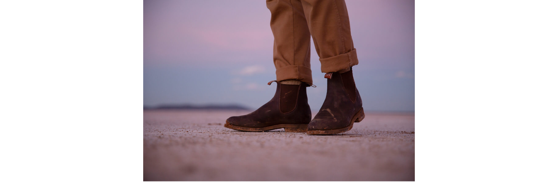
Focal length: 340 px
1. how far away is the boot sole at (272,127) from the camera in this shot
118.5cm
2. Quick check: how far is the boot sole at (272,127) from the rolled trouser cuff at (294,74)?
20.1cm
3. distance from camera to the brown suede boot at (277,112)?
117.7cm
